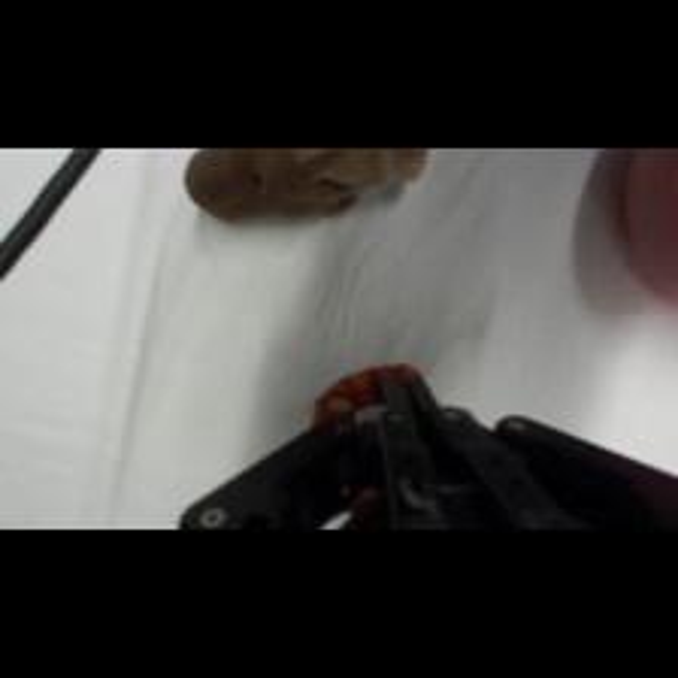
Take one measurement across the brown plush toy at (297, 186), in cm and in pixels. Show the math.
Real span ≈ 11.6 cm
Edge pixels: (186, 186), (394, 186)
Apparent span = 394 - 186 = 208 px
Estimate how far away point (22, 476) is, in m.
0.235
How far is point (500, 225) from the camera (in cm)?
22.5
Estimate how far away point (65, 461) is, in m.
0.234
